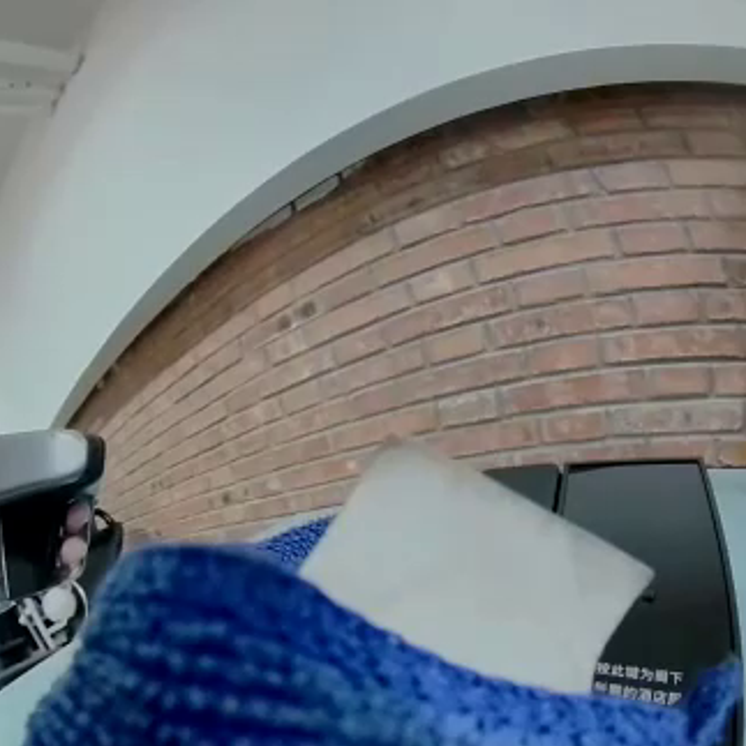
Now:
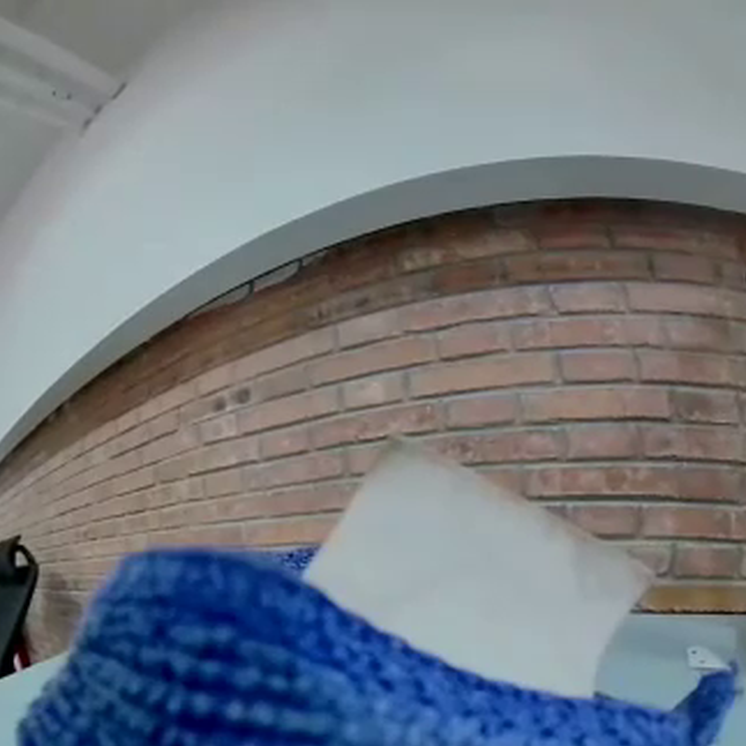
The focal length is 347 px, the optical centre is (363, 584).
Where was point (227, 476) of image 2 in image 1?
[304, 390]
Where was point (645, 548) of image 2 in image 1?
[717, 406]
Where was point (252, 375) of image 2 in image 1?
[313, 288]
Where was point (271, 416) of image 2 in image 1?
[340, 323]
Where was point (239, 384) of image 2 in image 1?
[300, 300]
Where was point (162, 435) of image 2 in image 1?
[227, 367]
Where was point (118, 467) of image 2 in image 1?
[185, 410]
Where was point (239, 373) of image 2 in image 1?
[298, 289]
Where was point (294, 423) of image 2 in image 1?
[366, 326]
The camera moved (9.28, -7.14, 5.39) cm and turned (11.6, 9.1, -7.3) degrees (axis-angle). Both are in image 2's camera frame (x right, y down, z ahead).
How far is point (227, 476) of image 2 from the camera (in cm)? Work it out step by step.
Same point in image 1: (304, 390)
Lens distortion: too large to triangulate
Depth ≈ 72.1 cm
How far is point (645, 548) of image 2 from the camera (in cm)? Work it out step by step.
Same point in image 1: (717, 406)
Lens distortion: too large to triangulate
Depth ≈ 45.0 cm
